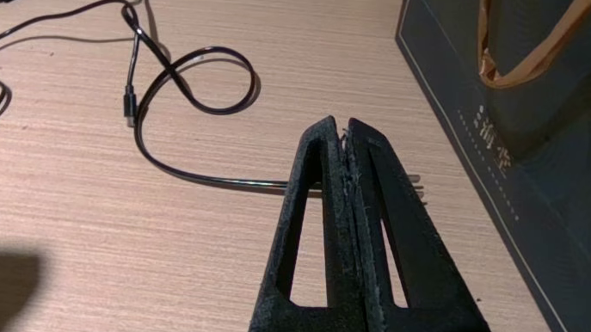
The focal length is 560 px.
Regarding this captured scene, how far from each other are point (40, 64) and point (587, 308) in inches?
15.32

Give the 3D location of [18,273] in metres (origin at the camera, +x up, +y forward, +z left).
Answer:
(-0.058, 0.296, 0.149)

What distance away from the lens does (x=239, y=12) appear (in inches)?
18.23

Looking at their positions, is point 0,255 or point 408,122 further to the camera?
point 408,122

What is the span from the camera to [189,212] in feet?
1.074

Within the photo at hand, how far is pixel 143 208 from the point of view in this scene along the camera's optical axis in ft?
1.076

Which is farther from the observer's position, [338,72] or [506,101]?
[338,72]

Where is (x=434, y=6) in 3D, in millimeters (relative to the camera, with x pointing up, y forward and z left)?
(104, 361, -91)

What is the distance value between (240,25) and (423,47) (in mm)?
153

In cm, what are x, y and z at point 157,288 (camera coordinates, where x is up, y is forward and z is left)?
(-6.5, 29.4, 7.3)

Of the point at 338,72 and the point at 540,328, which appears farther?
the point at 338,72

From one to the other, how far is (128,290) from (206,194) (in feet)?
0.241

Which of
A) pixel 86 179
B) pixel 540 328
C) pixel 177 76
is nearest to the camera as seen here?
pixel 540 328

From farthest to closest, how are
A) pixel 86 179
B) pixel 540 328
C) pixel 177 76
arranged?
1. pixel 177 76
2. pixel 86 179
3. pixel 540 328

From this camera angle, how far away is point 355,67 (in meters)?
0.421

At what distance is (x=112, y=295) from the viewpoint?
0.951ft

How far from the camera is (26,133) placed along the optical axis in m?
0.365

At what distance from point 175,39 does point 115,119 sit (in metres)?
0.095

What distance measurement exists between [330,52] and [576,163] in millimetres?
224

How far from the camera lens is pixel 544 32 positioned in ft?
0.828

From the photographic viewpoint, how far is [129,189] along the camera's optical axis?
13.24 inches

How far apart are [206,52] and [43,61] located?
12.2 cm

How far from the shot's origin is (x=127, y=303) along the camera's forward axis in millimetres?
288
